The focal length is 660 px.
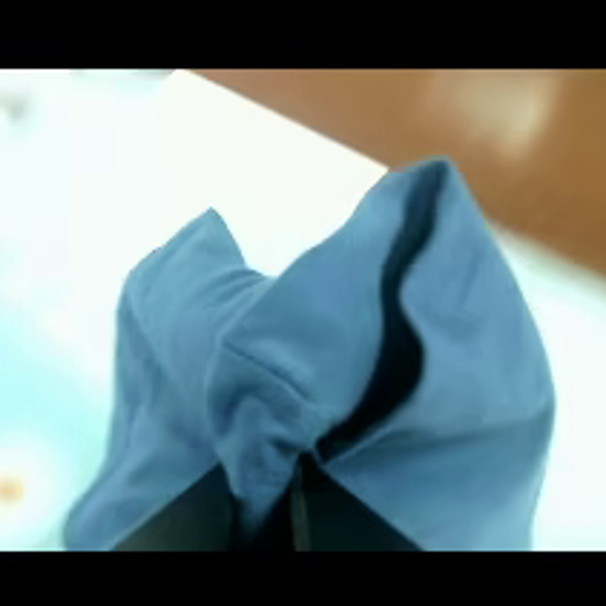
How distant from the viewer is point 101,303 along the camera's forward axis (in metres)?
0.67

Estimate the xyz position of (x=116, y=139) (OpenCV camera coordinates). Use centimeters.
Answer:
(-21.8, -19.1, 77.0)

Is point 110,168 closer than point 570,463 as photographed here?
No

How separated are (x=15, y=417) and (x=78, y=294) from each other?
141 millimetres

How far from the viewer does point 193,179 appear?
2.388ft

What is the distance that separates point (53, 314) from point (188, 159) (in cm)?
22.8

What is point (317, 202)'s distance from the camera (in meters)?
0.70

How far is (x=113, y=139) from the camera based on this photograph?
0.77 meters

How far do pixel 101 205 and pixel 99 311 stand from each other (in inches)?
5.31

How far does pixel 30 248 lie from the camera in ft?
2.32

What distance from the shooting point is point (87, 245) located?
0.70 metres

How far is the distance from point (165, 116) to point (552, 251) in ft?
1.48

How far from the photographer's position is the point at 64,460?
1.930ft

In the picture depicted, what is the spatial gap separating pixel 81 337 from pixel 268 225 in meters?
0.22

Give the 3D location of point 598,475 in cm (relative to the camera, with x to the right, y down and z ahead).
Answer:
(23.2, 13.6, 53.1)

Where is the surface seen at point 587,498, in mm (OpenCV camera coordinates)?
(221, 153, 523)

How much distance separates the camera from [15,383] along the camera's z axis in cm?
63.1

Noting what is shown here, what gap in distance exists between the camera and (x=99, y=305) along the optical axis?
0.67m

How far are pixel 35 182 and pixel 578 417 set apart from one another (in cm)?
61.6

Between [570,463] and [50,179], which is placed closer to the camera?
[570,463]
